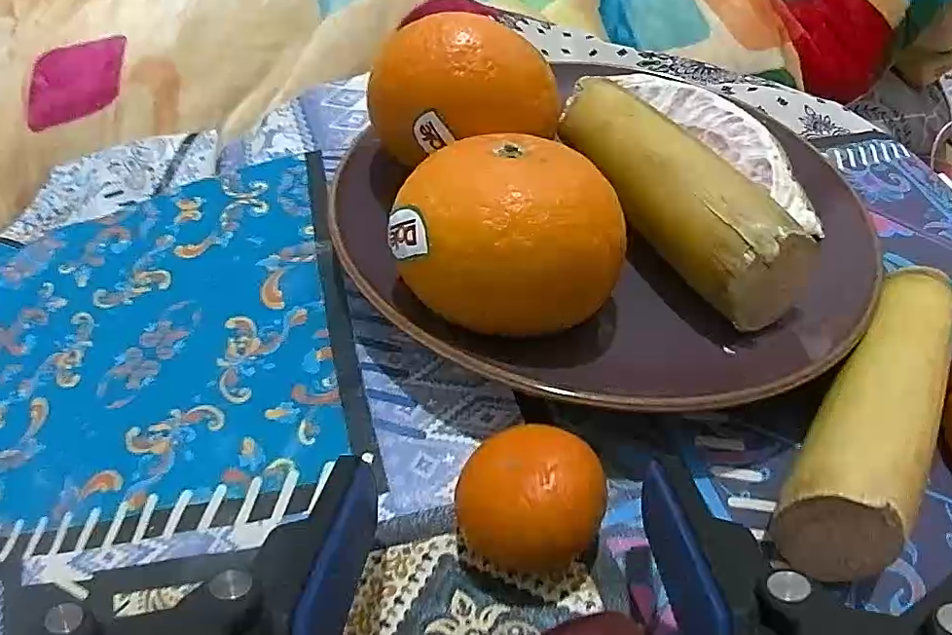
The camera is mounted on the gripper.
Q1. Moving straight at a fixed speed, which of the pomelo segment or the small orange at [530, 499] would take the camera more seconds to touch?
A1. The pomelo segment.

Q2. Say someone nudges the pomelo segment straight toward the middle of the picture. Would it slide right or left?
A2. Left.

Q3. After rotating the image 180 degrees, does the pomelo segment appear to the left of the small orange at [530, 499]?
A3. Yes.

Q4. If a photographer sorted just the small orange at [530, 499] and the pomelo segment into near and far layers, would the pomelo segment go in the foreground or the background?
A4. The background.

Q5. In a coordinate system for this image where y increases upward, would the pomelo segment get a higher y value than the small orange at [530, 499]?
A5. Yes.

